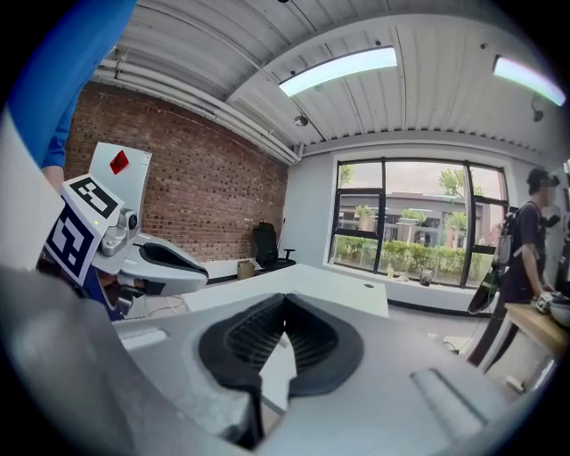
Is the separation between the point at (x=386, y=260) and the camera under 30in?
no

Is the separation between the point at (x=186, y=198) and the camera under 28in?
no

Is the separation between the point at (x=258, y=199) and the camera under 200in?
yes

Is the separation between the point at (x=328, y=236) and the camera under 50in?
no

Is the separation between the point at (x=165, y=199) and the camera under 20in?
no

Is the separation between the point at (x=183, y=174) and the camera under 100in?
yes

